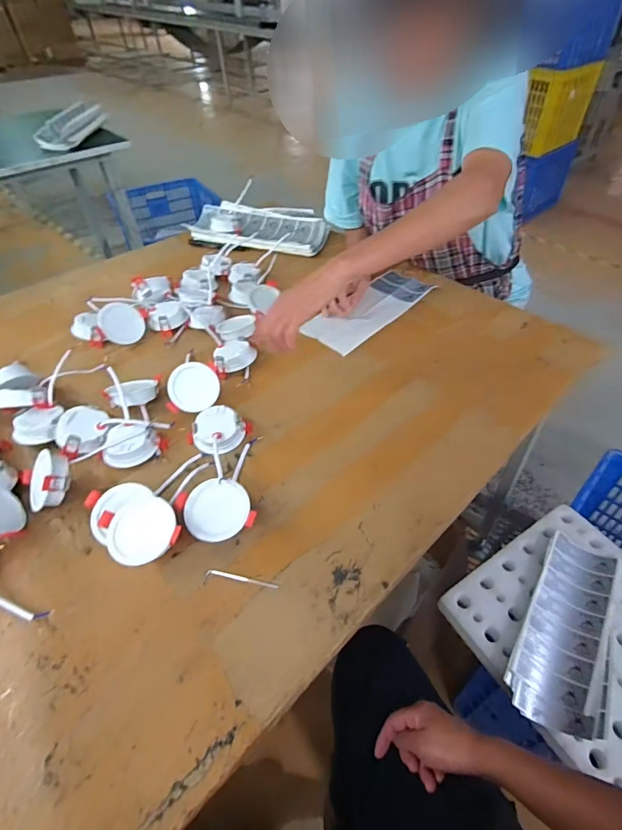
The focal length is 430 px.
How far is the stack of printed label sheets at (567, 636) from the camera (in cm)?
76.1
